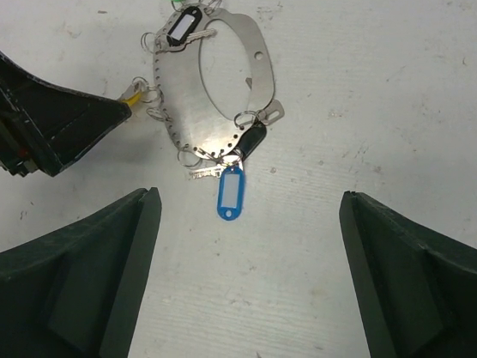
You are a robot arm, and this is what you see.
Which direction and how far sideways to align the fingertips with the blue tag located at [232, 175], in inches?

left: 0.7 inches

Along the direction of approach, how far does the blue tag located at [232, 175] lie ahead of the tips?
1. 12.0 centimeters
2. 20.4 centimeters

1. 12.0 centimeters

